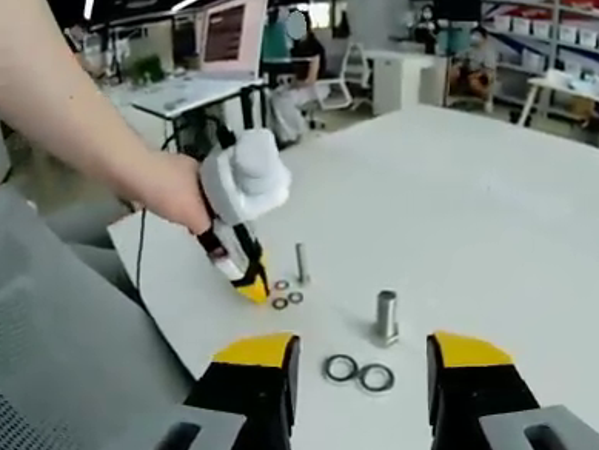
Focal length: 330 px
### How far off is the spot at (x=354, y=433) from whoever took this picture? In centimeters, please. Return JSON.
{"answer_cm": 24.3}

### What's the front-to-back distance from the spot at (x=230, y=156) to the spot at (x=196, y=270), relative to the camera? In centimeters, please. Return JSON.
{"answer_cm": 18.2}

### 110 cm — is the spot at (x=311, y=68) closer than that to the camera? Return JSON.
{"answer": false}

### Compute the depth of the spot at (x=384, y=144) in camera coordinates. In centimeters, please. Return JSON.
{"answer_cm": 82.2}

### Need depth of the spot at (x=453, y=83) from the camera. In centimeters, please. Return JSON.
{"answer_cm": 363.8}

